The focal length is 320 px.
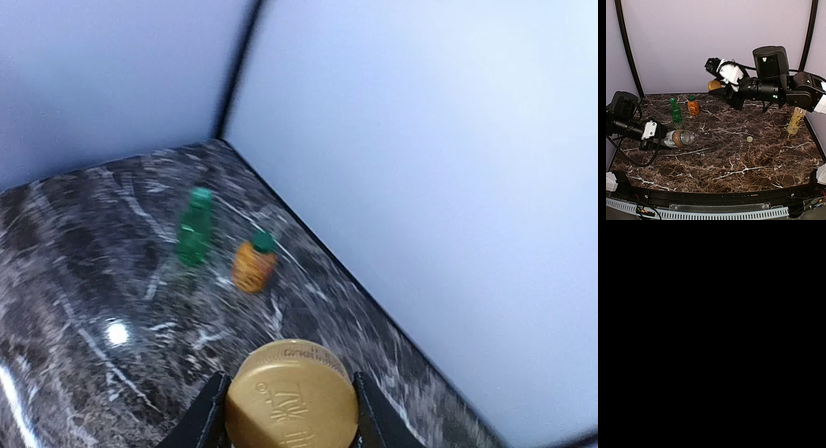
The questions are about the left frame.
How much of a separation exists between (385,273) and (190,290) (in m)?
0.39

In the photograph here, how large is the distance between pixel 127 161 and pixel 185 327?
1.440 ft

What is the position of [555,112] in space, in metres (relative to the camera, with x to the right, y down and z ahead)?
(0.392, -0.166, 0.339)

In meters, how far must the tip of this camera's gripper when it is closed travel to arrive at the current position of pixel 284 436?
0.02

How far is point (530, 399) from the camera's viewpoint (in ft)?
1.49

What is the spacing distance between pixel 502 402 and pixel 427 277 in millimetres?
339

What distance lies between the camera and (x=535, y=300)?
43.1 centimetres

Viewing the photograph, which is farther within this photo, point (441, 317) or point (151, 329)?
point (441, 317)

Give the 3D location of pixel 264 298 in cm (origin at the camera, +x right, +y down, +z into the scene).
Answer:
(-4.6, 13.4, 57.3)

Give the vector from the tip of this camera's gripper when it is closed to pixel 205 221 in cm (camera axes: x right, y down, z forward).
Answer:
(-13.5, -5.7, 40.4)

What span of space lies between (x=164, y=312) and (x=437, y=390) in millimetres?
546

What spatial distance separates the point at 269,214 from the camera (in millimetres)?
729

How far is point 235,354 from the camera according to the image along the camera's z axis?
47.7cm

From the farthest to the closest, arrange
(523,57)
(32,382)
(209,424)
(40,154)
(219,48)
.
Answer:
(219,48)
(40,154)
(523,57)
(32,382)
(209,424)

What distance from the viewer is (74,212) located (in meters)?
0.53

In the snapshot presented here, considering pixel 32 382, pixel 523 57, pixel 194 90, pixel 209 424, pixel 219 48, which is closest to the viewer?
pixel 209 424

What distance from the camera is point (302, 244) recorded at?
27.53 inches

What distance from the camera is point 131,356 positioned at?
1.345ft

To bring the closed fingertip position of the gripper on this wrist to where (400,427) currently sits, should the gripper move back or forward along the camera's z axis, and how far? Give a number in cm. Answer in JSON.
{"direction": "back", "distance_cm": 3.2}

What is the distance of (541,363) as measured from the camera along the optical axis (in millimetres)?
433

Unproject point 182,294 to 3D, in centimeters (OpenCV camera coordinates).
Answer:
(-18.3, 11.8, 51.7)

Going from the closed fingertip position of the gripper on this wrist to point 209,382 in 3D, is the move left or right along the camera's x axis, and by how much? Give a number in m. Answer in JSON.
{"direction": "left", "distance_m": 0.023}

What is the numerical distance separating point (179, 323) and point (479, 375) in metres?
0.59

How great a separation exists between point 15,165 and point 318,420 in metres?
0.77

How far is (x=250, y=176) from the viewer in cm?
80.0

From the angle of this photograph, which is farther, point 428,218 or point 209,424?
point 428,218

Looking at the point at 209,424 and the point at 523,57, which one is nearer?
the point at 209,424
